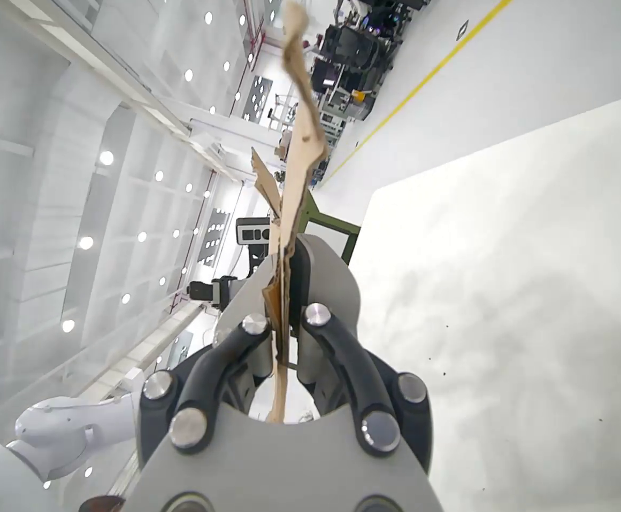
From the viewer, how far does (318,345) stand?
0.081 meters

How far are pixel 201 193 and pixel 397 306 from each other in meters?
7.292

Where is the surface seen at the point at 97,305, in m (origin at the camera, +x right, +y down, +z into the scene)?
(-3.897, 0.916, 4.320)

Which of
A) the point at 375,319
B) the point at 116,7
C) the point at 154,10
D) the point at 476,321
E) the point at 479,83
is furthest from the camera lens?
the point at 154,10

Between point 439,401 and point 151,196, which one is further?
point 151,196

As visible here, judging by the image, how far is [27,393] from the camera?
127.18 inches

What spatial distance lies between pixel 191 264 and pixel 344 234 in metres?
6.625

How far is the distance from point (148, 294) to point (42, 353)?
2307 mm

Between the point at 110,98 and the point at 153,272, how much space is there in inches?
141.01

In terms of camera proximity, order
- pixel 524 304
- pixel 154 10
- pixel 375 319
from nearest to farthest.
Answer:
pixel 524 304, pixel 375 319, pixel 154 10

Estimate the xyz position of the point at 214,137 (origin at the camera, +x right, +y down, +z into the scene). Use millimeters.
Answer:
(-1922, -2379, 4914)

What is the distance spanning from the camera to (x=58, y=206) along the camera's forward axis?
11.232ft

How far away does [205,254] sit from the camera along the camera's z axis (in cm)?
691.1

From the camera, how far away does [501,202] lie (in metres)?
0.264

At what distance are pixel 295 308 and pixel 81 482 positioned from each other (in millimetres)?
5995

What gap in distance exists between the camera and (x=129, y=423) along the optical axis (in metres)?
0.456

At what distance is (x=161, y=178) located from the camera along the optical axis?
17.032 feet

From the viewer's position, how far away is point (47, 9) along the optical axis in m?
2.280

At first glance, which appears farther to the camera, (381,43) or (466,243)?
(381,43)

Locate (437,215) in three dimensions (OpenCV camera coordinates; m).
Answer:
(0.183, -0.058, 0.371)

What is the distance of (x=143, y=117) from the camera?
4.357m

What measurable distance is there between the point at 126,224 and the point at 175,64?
317.8 cm

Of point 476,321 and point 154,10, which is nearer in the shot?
point 476,321
